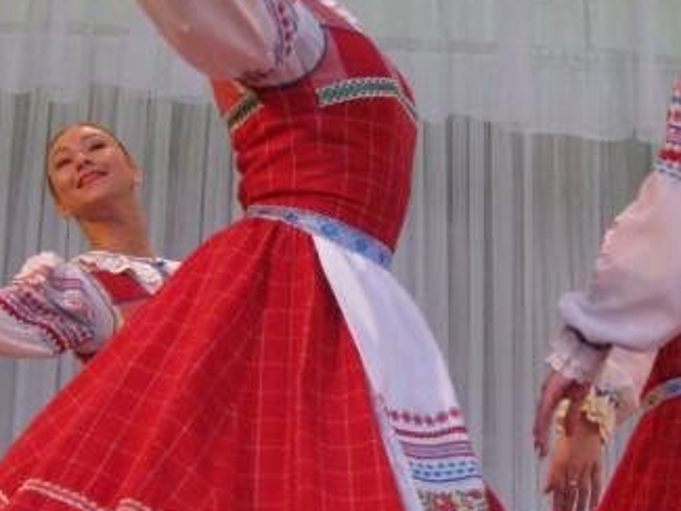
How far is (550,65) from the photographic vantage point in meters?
6.51

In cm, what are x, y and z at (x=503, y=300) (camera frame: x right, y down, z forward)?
(60, 17, 659)

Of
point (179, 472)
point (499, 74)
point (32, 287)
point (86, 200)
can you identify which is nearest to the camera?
point (179, 472)

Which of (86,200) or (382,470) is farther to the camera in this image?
(86,200)

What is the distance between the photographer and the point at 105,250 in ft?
12.2

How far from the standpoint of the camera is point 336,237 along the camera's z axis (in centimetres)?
245

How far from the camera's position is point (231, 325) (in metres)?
2.29

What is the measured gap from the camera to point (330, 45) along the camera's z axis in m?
2.47

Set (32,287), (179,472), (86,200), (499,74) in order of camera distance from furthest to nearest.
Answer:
(499,74), (86,200), (32,287), (179,472)

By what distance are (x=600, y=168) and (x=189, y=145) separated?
153 centimetres

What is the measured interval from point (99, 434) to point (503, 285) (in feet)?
14.8

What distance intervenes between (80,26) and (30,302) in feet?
10.7

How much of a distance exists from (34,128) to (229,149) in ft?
2.28

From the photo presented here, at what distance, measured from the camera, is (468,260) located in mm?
6633

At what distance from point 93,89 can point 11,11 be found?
424 millimetres

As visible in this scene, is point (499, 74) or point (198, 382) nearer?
point (198, 382)

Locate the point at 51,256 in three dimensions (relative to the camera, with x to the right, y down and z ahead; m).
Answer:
(-0.53, 0.00, 3.34)

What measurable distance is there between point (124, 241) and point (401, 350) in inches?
56.4

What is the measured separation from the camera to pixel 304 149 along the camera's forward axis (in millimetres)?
2465

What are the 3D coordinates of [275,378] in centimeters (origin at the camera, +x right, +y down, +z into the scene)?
(-8, 15, 226)

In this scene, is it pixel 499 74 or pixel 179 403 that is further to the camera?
pixel 499 74

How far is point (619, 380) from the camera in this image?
9.82 ft

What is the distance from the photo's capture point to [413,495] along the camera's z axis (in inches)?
87.7
